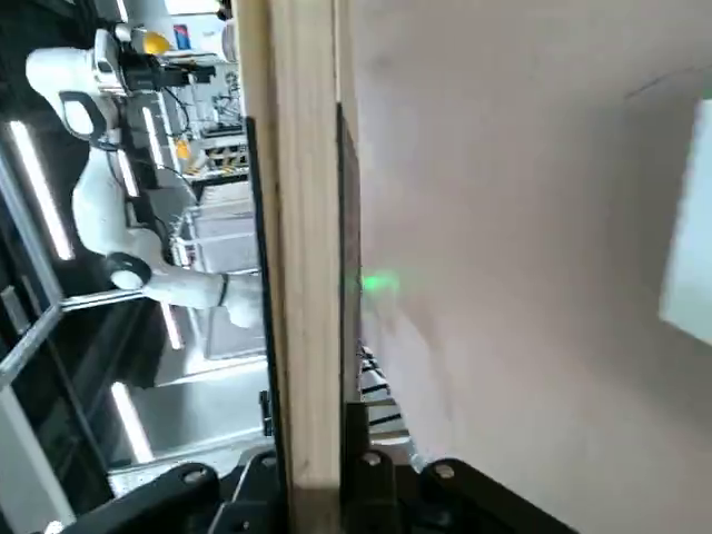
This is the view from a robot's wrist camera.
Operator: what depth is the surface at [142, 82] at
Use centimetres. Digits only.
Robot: 73.1
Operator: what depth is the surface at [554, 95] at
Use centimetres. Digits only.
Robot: 37.5
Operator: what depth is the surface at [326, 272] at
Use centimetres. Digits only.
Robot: 8.0
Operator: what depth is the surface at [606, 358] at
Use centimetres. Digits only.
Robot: 36.7
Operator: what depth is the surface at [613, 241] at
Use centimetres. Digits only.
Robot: 33.9
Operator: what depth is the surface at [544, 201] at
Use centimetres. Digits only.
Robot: 41.2
